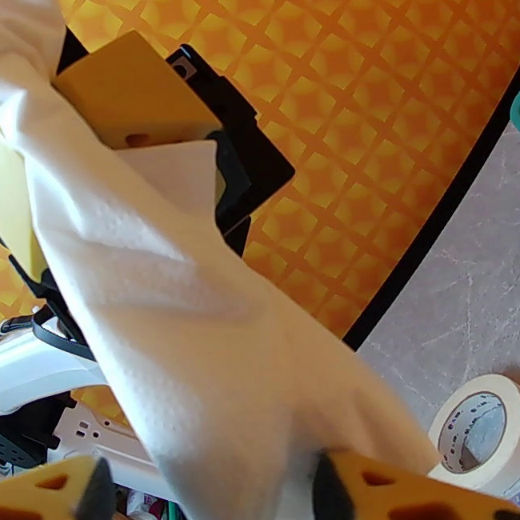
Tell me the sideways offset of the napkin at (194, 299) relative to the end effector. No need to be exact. 3 mm to the left
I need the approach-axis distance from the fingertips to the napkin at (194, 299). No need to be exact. 13 mm
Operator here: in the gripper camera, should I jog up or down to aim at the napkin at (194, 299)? up
